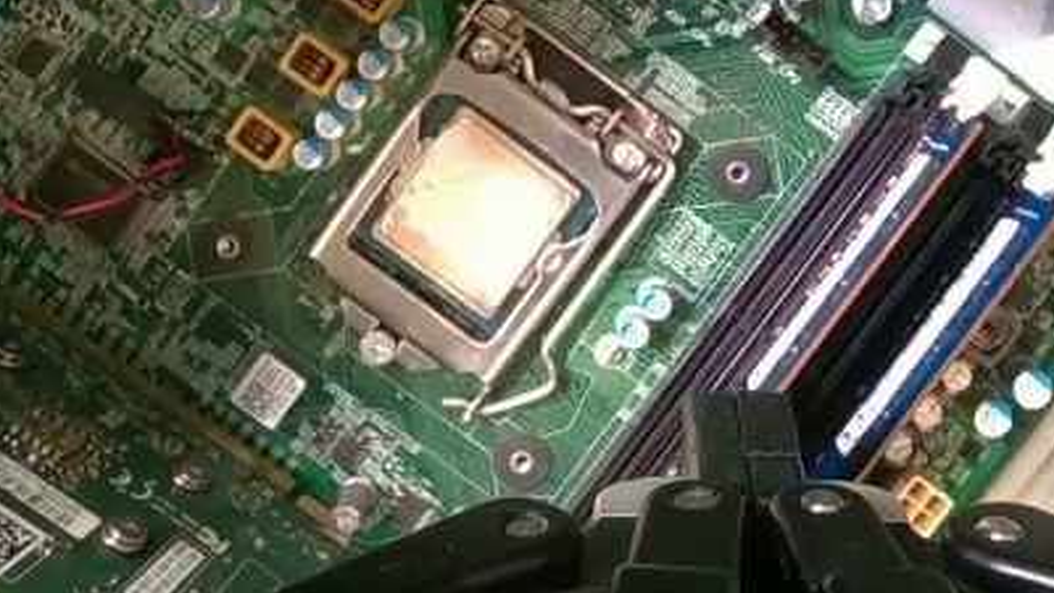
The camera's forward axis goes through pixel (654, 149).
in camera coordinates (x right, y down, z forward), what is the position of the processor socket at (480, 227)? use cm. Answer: (-3.5, 1.6, 20.8)
